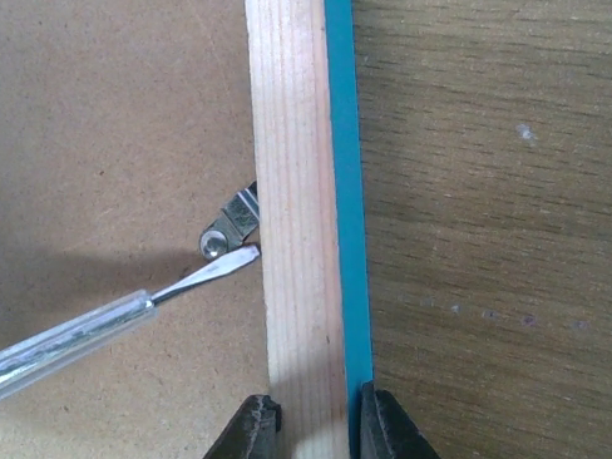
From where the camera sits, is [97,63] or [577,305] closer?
[577,305]

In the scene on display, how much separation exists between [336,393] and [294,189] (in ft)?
0.114

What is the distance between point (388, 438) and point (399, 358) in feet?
0.088

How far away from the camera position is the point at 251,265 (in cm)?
10.7

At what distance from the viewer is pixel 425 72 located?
96mm

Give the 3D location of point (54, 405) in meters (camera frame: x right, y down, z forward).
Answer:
(-0.065, 0.045, 0.124)

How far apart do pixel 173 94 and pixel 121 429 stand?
0.265 feet

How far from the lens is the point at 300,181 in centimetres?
8.3

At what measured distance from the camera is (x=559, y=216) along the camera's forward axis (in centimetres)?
8.9

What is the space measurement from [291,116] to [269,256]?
0.94 inches

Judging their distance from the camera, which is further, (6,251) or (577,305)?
(6,251)

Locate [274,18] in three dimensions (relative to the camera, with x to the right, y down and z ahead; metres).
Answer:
(-0.005, -0.036, 0.085)

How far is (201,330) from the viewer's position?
4.38 inches

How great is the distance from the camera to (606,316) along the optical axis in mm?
86

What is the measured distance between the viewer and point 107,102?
0.119 metres

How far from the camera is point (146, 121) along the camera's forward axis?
4.53 inches

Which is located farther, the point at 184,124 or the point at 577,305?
the point at 184,124
